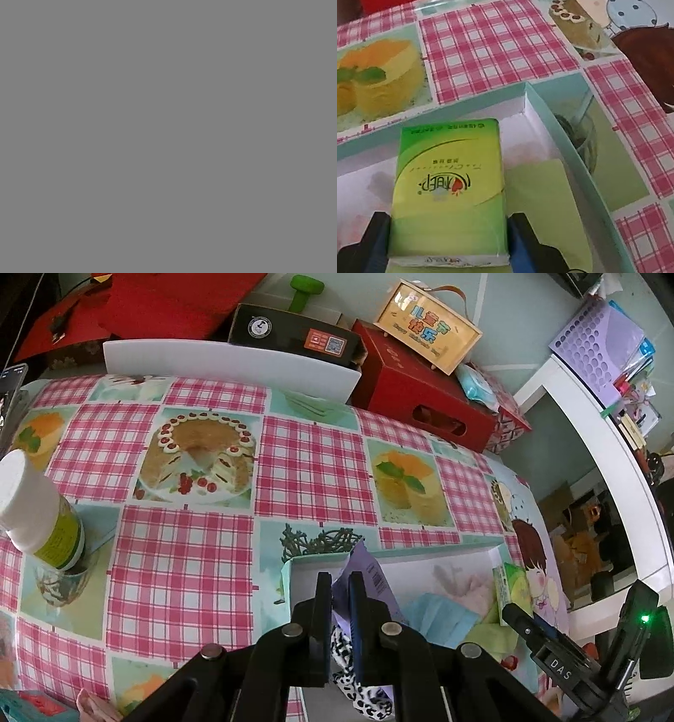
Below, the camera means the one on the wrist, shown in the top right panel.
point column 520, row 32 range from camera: 280 mm
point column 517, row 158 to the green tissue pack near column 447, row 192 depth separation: 89 mm
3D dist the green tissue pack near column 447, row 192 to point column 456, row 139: 25 mm
